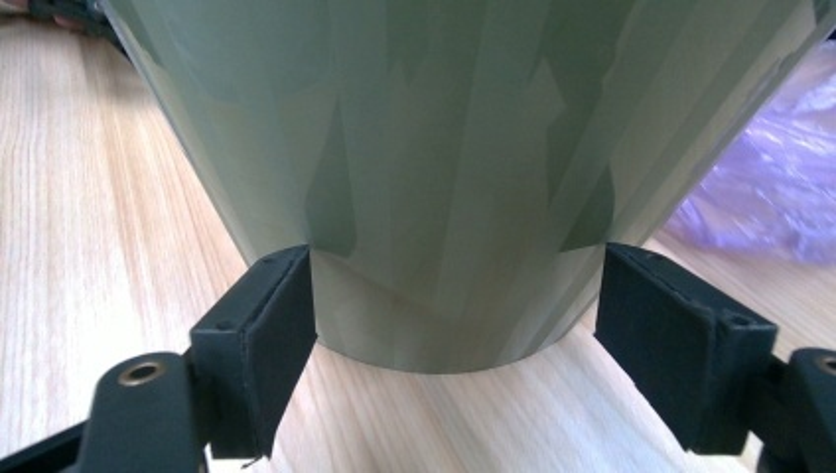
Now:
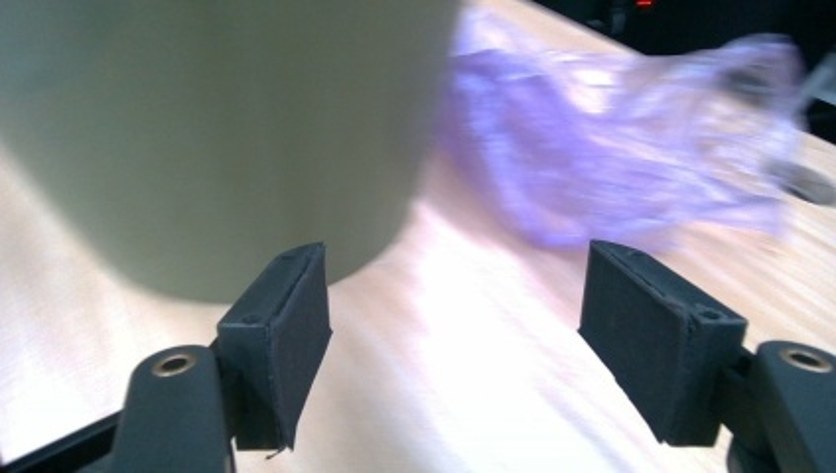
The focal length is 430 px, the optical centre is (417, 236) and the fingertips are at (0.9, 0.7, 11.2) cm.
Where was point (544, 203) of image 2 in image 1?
[713, 200]
